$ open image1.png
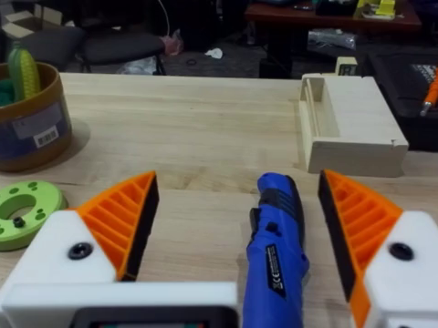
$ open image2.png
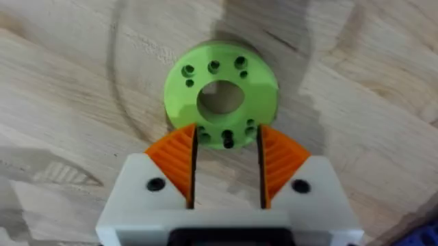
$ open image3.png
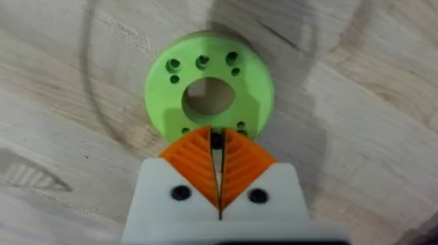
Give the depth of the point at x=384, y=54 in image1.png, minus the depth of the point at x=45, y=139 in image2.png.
13.0 in

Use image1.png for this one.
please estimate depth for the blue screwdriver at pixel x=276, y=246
Approx. 11.4 in

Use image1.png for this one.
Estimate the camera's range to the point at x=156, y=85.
Approx. 24.7 in

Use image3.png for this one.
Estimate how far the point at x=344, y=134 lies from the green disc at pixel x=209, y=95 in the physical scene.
Approx. 4.4 in

